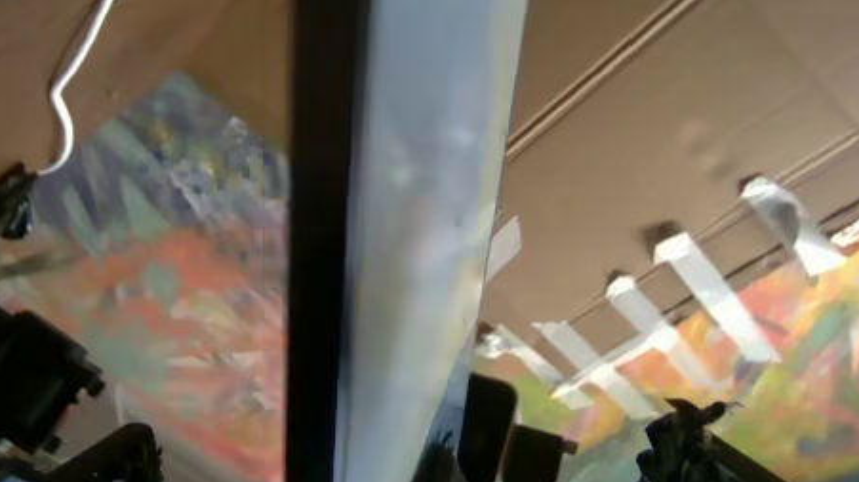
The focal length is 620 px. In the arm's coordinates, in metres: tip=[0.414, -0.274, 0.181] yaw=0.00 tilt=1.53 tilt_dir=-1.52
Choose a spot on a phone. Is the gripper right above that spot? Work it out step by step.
Phone: pixel (435, 178)
Spot straight below the gripper: (382, 454)
Offset right in the picture ≈ 0.038 m
Offset up in the picture ≈ -0.001 m
Picture right, in the arm's axes = (cos(yaw), sin(yaw)) = (cos(0.00), sin(0.00)) = (1.000, 0.000)
Picture up, in the arm's axes = (-sin(yaw), cos(yaw)) = (0.000, 1.000)
Move = offset right × picture right + offset up × picture up = 0.038 × (1.000, 0.000) + (-0.001) × (0.000, 1.000) = (0.038, -0.001) m
Goal = tip + move = (0.414, -0.274) + (0.038, -0.001) = (0.452, -0.275) m
Distance to move = √(0.038² + (-0.001)²) = 0.038 m
Lined up (within 0.02 m)? 0.038 ≥ 0.02, so no
